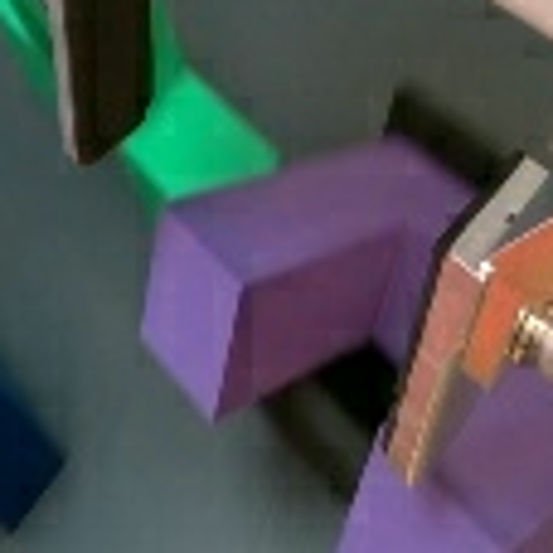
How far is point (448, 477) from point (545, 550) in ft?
0.112

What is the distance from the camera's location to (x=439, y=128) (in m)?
0.246

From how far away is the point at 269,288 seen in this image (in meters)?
0.180

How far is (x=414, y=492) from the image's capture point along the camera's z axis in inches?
5.78

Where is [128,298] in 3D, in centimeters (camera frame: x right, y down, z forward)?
(-5.8, 0.6, 29.6)

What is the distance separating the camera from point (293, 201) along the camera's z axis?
0.673 ft

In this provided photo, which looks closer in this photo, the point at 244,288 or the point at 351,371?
the point at 244,288

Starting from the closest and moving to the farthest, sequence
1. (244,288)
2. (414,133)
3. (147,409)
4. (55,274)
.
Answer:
(244,288), (414,133), (147,409), (55,274)

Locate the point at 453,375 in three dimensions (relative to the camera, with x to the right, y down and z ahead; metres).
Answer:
(0.029, 0.013, 0.128)

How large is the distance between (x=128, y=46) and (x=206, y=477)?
123mm

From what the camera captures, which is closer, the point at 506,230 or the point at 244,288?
the point at 506,230

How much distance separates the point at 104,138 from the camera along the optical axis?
17.9 cm

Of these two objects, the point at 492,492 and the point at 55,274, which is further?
the point at 55,274

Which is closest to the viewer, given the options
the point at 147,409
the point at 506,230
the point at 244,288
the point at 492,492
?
the point at 506,230

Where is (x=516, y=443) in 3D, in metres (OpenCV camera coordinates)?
(0.049, 0.026, 0.160)

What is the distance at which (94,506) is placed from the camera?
10.36 inches

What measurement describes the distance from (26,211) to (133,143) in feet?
0.287

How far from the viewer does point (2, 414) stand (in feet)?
0.790

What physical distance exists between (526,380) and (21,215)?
0.227 m

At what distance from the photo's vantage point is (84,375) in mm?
286

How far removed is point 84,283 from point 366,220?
0.139m

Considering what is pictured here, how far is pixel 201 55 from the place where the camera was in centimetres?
33.7

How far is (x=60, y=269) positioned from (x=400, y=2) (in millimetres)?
158
